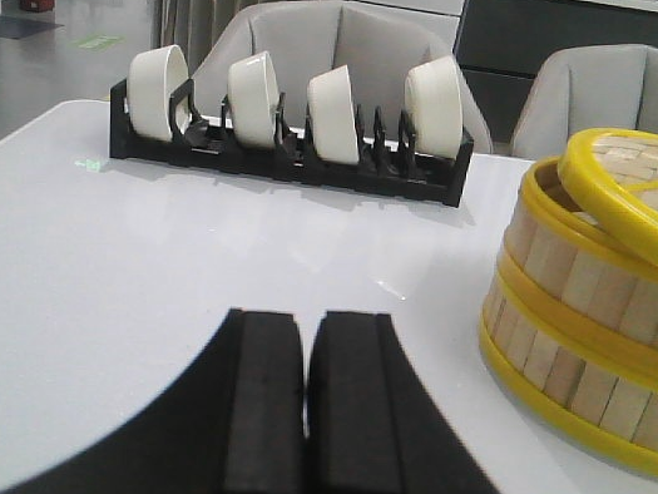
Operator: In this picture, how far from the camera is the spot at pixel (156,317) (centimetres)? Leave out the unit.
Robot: 43
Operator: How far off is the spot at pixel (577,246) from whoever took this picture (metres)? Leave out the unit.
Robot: 0.36
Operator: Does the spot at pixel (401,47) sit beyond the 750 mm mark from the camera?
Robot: yes
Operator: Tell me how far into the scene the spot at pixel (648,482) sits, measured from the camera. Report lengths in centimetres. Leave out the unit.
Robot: 37
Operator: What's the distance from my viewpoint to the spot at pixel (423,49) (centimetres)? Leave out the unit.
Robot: 100
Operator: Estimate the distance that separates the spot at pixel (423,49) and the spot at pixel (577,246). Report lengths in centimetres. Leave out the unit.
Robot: 72
